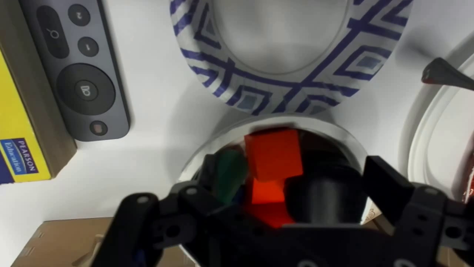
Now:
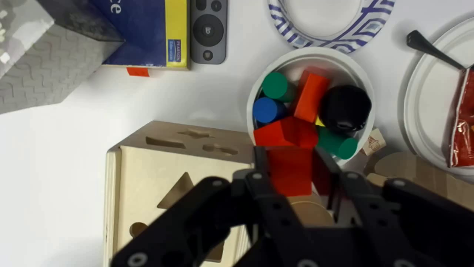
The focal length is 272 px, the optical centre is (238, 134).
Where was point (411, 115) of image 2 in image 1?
[419, 166]
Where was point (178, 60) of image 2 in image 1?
[33, 170]
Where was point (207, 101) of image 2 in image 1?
[120, 185]
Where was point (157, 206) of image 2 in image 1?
out of view
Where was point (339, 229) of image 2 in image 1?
on the gripper
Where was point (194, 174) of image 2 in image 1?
out of view
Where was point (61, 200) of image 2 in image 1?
out of view
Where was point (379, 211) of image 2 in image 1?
on the gripper
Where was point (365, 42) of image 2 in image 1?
[355, 90]
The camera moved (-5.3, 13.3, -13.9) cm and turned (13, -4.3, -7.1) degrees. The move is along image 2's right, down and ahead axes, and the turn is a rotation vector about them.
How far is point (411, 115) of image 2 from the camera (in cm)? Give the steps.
Match in image 1: (419, 166)
Lens distortion: small
Without the rotation = (419, 166) rotated by (-13, 4.3, 7.1) degrees = (454, 262)
Disparity in y = 262 - 115 = 147 px
Pixels from centre = 262 - 134 = 128 px
Depth = (focal length * move down - pixels from centre * move ahead) / disparity = (272 * 13.3 - 128 * (-13.9)) / 147 = (3617.6 - (-1779.2)) / 147 = 5396.8 / 147 = 36.7 cm
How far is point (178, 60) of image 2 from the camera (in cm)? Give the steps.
Match in image 1: (33, 170)
Lens distortion: small
Without the rotation = (33, 170) rotated by (-13, 4.3, 7.1) degrees = (48, 207)
Disparity in y = 207 - 60 = 147 px
Pixels from centre = 207 - 134 = 73 px
Depth = (focal length * move down - pixels from centre * move ahead) / disparity = (272 * 13.3 - 73 * (-13.9)) / 147 = (3617.6 - (-1014.7)) / 147 = 4632.3 / 147 = 31.5 cm
